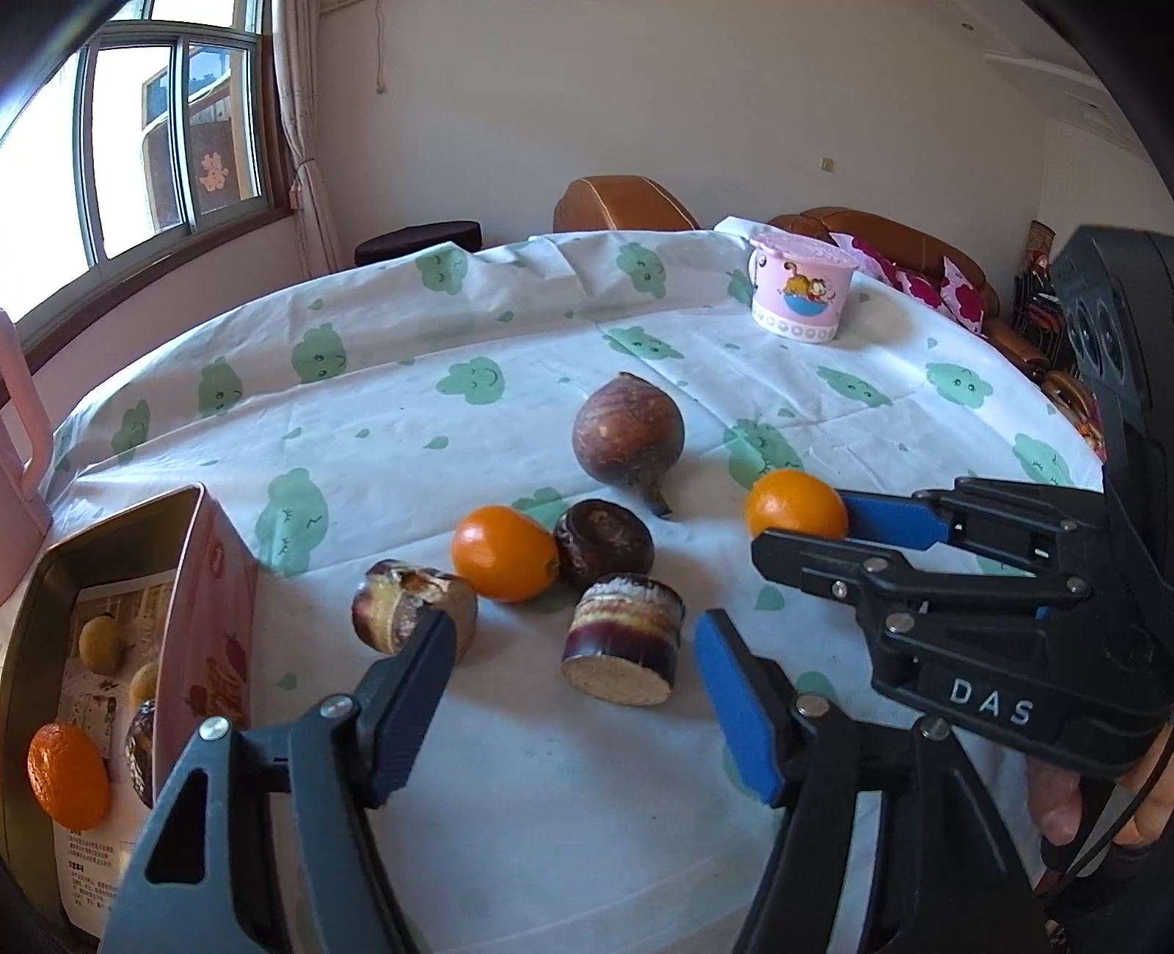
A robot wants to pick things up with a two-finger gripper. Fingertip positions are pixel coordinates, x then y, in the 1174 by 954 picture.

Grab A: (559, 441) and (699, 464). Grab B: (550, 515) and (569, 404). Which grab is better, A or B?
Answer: A

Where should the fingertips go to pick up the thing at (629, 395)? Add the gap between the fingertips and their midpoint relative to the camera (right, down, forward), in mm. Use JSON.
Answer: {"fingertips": [[552, 446], [703, 462]], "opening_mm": 69, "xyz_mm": [24, -22, 200]}

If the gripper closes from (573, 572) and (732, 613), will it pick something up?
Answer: No

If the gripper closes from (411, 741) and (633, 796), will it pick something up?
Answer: No

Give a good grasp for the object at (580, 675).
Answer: [[540, 629], [707, 668]]

